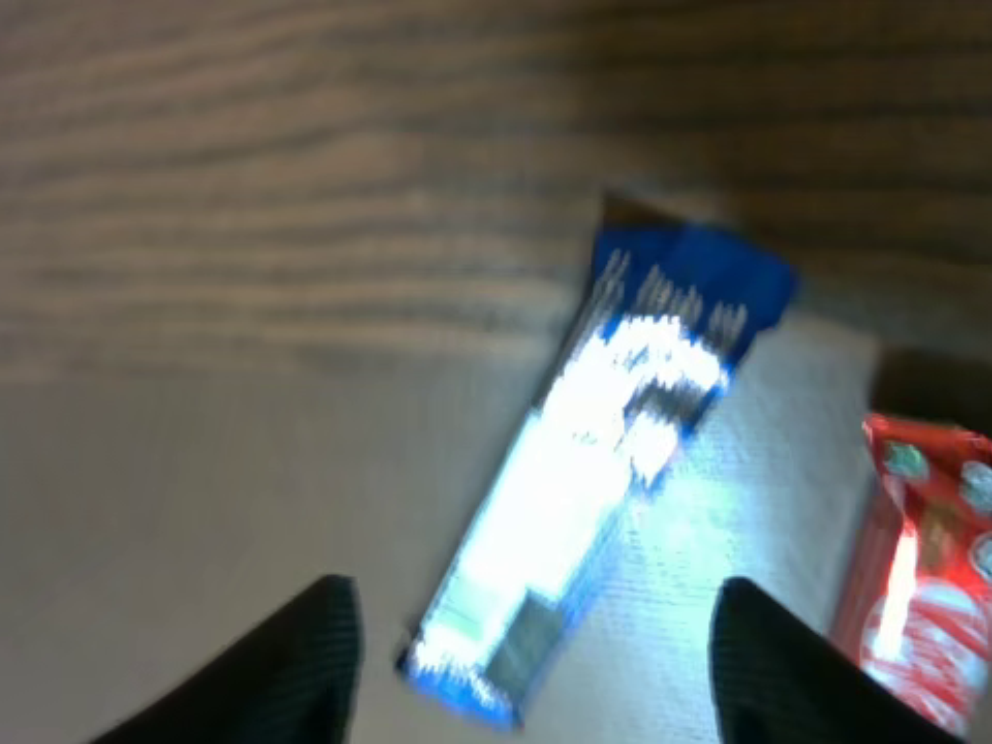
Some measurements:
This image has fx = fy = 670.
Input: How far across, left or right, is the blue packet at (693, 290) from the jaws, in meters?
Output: 0.032 right
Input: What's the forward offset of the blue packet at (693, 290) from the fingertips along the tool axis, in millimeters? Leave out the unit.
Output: 53
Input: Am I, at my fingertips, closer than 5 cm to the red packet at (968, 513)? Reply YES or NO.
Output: NO.
